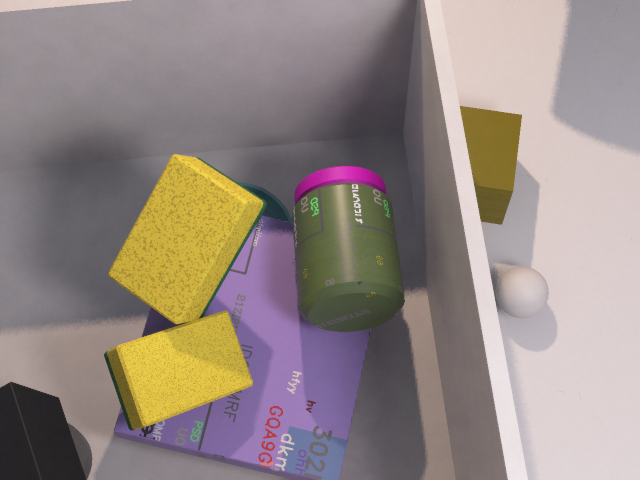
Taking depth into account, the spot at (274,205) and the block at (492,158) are 18.8 cm apart.
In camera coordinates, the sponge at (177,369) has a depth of 68.3 cm.
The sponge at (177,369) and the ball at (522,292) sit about 28.3 cm from each other.
